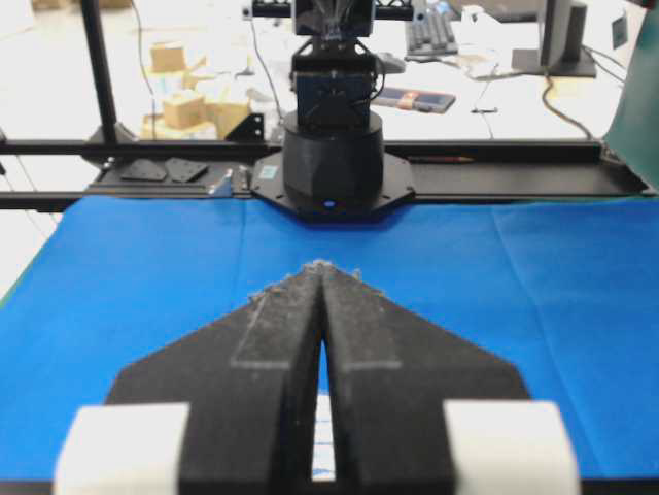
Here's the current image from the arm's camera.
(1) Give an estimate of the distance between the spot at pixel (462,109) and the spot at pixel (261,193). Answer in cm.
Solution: About 60.6 centimeters.
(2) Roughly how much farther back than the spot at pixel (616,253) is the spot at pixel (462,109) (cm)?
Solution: About 54.5 centimeters.
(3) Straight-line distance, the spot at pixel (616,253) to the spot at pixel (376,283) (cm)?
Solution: About 27.4 centimeters.
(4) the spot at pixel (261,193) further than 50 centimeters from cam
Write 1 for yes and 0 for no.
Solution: 1
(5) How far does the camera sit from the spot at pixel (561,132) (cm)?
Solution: About 116.6 centimeters.
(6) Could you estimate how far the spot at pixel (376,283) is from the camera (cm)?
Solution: About 68.0 centimeters.
